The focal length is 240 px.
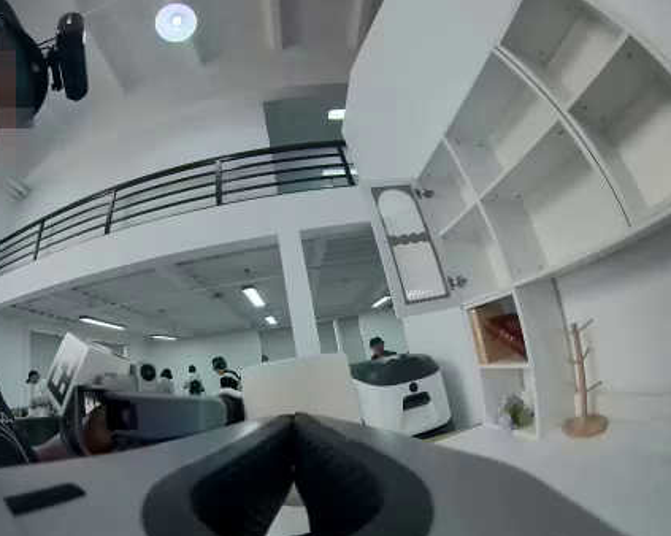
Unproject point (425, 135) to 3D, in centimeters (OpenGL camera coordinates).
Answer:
(54.6, 78.4, -134.5)

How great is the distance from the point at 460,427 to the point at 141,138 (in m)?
4.996

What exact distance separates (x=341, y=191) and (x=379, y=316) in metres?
2.907

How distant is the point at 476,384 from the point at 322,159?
9.257 ft

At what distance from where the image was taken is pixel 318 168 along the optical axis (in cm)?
284.0

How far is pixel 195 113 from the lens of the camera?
306.5 centimetres

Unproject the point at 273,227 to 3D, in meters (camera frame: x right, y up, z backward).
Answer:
(-0.586, 0.399, -2.255)

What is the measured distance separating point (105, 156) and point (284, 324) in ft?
14.154

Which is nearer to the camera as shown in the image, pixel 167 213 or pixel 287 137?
pixel 167 213

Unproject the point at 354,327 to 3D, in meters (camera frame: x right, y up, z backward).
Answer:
(0.397, -1.178, -4.704)

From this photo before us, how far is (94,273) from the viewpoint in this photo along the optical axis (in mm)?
1853

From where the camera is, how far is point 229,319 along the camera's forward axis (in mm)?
4490

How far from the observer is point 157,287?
9.692 feet

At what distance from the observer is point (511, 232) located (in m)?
0.782

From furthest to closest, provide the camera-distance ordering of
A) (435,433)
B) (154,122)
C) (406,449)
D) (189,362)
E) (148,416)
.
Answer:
1. (189,362)
2. (154,122)
3. (435,433)
4. (148,416)
5. (406,449)

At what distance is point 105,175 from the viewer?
2.499 meters

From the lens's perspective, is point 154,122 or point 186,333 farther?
point 186,333

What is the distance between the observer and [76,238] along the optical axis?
214.1cm

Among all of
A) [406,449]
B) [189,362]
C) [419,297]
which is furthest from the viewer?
[189,362]

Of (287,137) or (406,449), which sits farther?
(287,137)

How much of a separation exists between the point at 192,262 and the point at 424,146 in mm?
2839

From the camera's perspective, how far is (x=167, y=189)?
251.6 centimetres

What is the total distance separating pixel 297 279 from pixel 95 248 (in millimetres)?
2401
